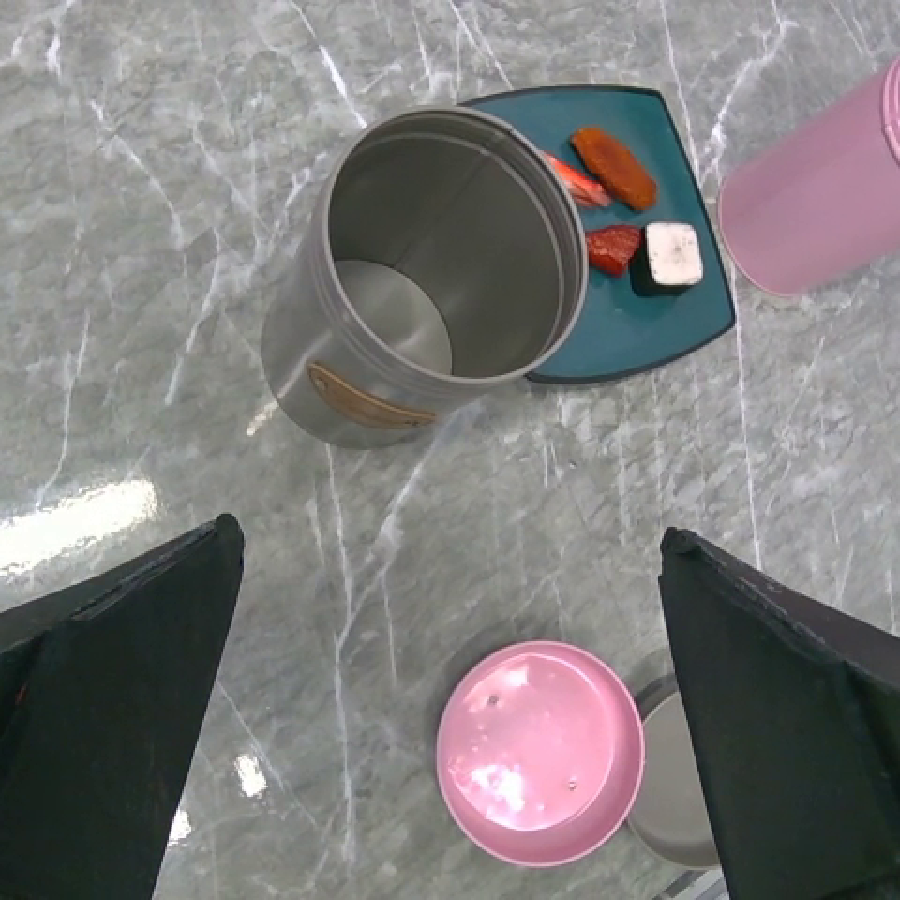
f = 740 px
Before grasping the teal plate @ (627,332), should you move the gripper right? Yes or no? yes
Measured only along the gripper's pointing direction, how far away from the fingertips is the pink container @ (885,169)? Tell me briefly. 30.6 centimetres in the pointing direction.
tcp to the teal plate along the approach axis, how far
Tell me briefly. 27.2 centimetres along the approach axis.
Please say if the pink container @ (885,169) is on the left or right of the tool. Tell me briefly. Right, I think.
